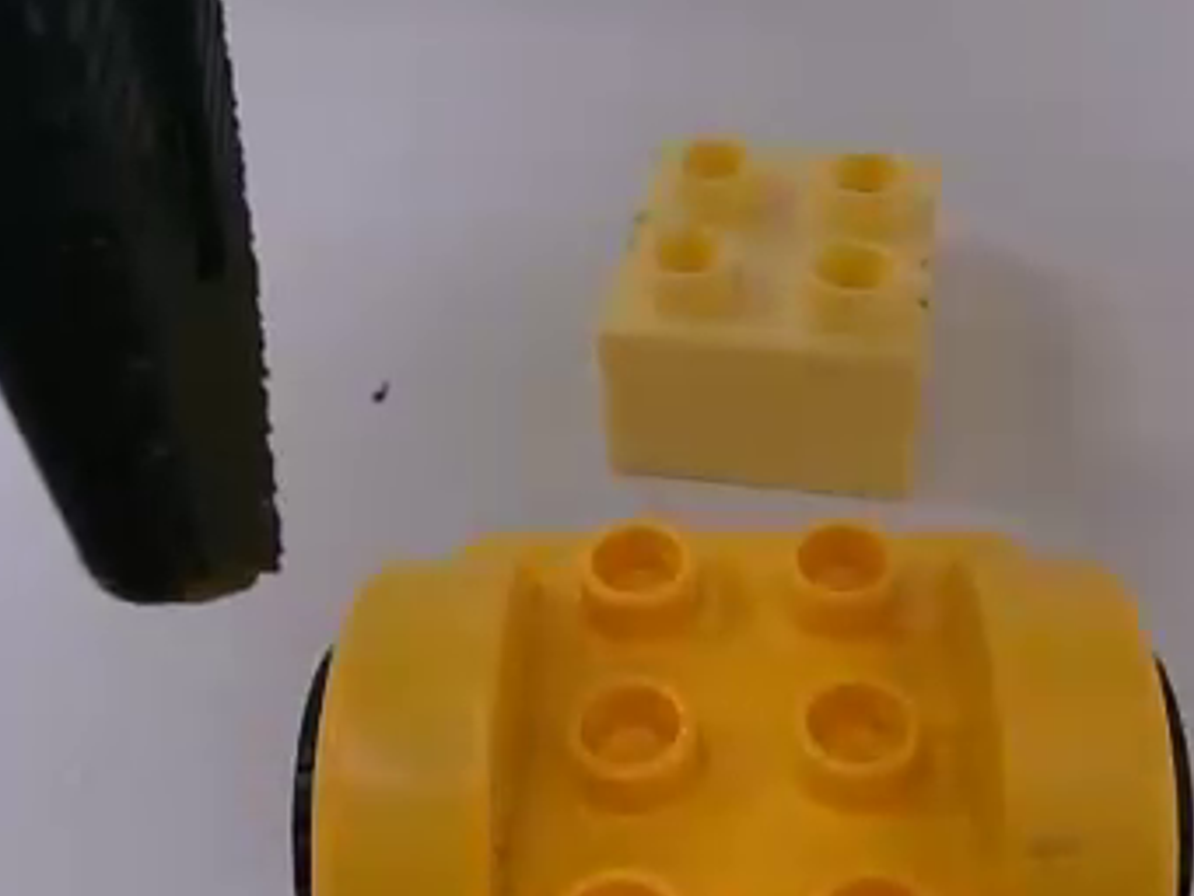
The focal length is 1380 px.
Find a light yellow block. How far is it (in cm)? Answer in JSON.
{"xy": [765, 393], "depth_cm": 13.9}
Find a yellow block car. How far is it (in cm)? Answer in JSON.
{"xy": [747, 775], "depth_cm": 9.6}
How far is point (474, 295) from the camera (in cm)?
17.1
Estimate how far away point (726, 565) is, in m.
0.110
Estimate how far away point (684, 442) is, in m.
0.145
